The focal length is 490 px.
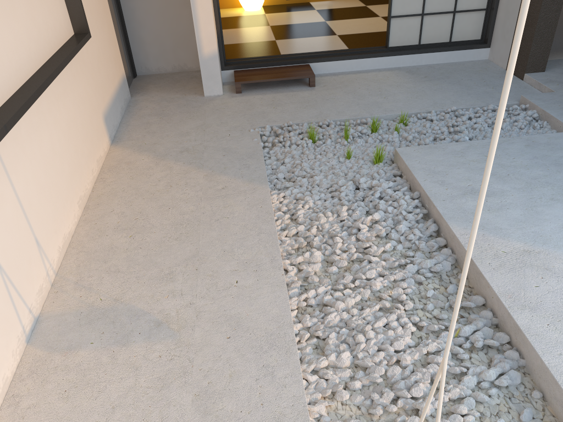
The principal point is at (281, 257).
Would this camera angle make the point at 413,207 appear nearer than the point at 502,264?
No

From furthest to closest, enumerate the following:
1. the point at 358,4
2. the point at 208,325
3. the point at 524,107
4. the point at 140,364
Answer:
the point at 358,4
the point at 524,107
the point at 208,325
the point at 140,364

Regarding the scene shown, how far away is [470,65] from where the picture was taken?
14.9ft

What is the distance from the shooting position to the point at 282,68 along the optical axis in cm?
444

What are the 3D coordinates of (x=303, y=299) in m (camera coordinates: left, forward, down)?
(-0.10, 2.17, 0.19)

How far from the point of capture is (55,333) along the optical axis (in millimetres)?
2005

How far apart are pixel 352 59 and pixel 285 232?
2721 mm

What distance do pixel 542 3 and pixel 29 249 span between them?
404 cm

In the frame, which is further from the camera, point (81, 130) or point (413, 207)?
point (81, 130)

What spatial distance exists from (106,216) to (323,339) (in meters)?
1.48

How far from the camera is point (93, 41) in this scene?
3.36 m

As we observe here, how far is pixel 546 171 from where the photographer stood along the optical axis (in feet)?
9.00

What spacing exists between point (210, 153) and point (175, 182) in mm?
439

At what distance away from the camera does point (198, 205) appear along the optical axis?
2.76 meters

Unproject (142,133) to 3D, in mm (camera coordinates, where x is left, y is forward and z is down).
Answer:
(1048, 3649, -926)

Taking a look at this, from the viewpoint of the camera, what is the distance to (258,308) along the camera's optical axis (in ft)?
6.76

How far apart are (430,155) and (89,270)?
81.4 inches

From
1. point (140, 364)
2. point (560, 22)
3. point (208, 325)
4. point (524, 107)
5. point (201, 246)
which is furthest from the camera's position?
point (560, 22)

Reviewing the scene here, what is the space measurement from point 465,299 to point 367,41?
12.0 ft

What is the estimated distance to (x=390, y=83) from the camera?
13.9 feet

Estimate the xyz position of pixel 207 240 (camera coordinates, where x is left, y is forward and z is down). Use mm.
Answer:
(381, 2482, -81)

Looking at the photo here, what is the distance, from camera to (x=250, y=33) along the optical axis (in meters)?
5.47

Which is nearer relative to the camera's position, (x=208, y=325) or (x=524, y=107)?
(x=208, y=325)
